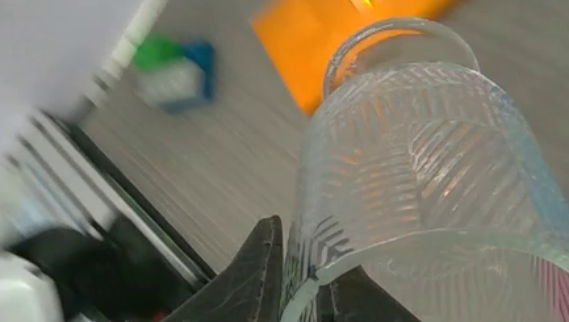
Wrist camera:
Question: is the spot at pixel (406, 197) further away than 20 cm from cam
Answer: Nope

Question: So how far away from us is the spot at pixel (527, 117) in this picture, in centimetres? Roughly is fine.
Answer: The camera is separated from the spot at pixel (527, 117) by 43 cm.

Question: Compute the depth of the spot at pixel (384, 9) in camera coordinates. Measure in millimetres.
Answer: From where the picture was taken, the spot at pixel (384, 9) is about 498 mm away.

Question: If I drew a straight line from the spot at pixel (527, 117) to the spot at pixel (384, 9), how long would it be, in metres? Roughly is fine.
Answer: The distance from the spot at pixel (527, 117) to the spot at pixel (384, 9) is 0.16 m.

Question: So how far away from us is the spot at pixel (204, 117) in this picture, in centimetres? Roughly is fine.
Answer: Looking through the camera, the spot at pixel (204, 117) is about 61 cm away.

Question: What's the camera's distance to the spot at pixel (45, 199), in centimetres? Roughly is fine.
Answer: The spot at pixel (45, 199) sits 71 cm from the camera.

